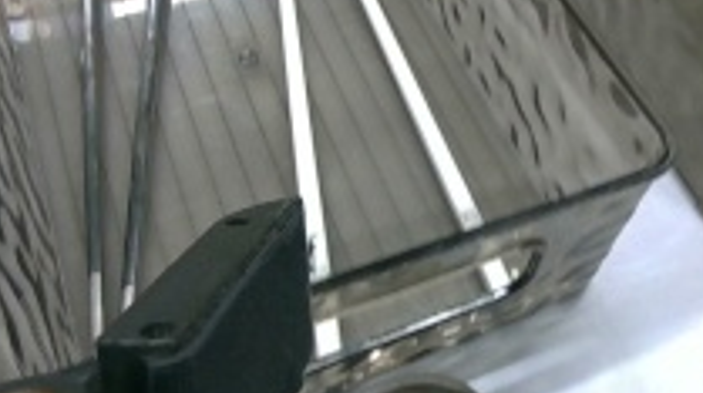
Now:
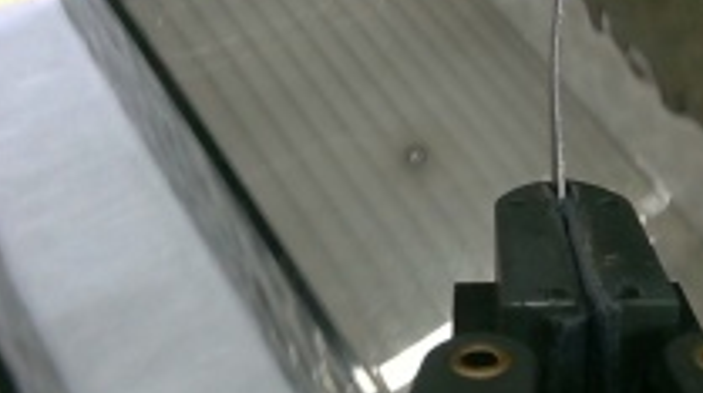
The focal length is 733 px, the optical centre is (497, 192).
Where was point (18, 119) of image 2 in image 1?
out of view
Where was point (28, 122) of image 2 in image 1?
out of view
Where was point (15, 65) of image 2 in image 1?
out of view
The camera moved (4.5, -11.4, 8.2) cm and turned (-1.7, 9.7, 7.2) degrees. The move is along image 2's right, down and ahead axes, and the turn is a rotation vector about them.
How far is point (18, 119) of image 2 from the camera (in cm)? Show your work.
In image 1: out of view, so can't triangulate
Estimated depth ≈ 23.7 cm
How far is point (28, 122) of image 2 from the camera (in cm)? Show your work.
In image 1: out of view, so can't triangulate
Estimated depth ≈ 23.8 cm
